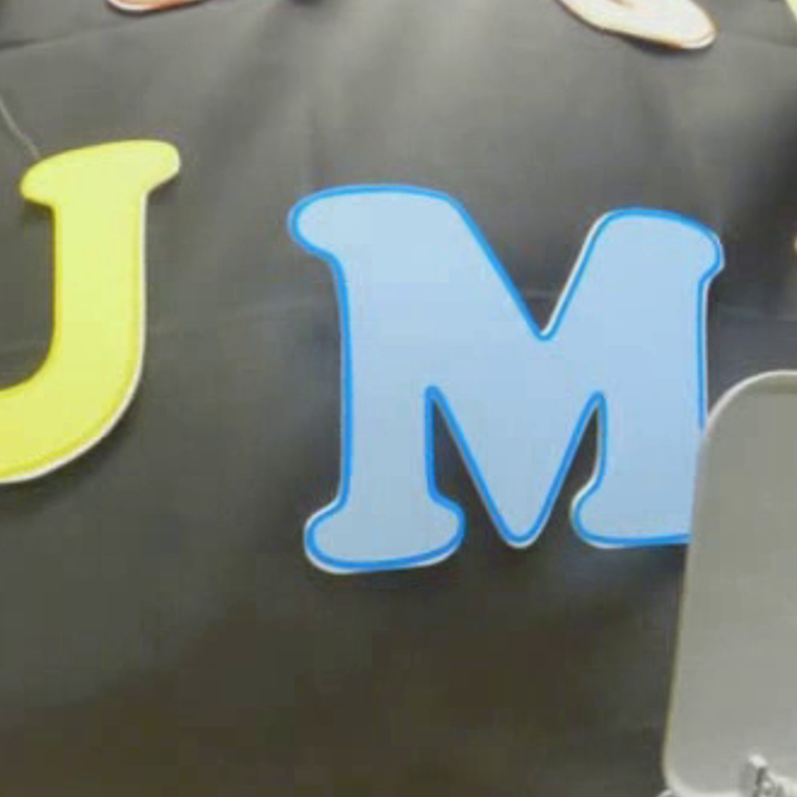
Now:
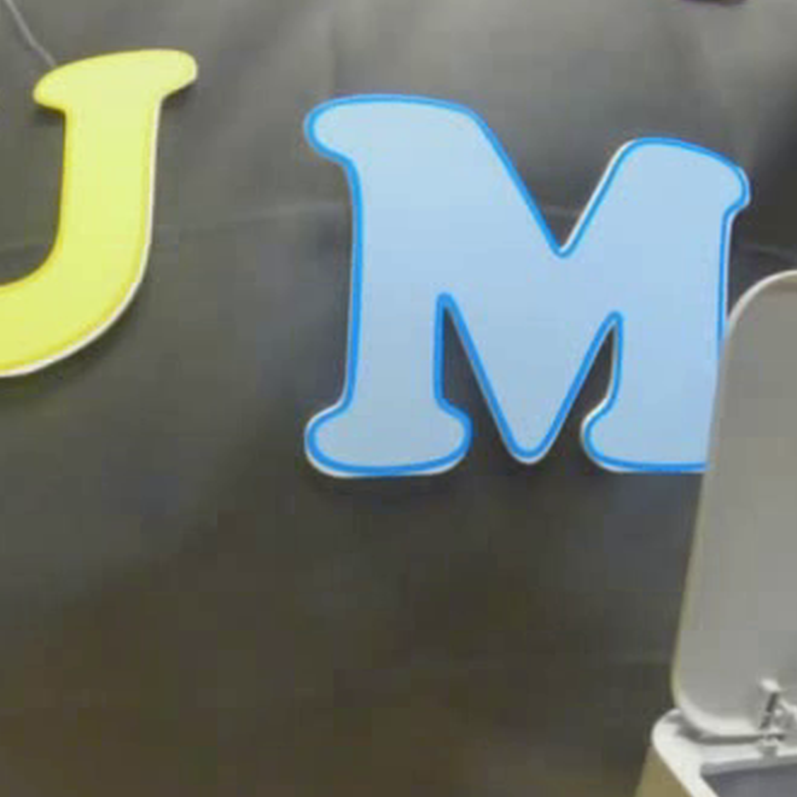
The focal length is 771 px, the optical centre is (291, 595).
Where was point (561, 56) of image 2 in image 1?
[534, 127]
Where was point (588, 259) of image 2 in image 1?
[569, 341]
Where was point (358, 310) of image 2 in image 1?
[350, 407]
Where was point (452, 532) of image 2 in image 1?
[450, 617]
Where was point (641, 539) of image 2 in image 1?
[631, 611]
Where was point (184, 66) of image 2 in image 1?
[167, 158]
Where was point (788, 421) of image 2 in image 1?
[763, 514]
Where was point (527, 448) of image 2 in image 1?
[519, 533]
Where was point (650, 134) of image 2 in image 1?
[625, 204]
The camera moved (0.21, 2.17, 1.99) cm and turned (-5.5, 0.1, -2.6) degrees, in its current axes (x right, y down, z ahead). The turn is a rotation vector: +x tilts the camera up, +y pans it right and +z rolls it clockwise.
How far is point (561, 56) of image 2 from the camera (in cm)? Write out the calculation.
In image 1: (534, 127)
Lens distortion: too large to triangulate
Estimated depth: about 47.8 cm
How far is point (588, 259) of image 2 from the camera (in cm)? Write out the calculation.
In image 1: (569, 341)
Lens distortion: too large to triangulate
Estimated depth: about 51.6 cm
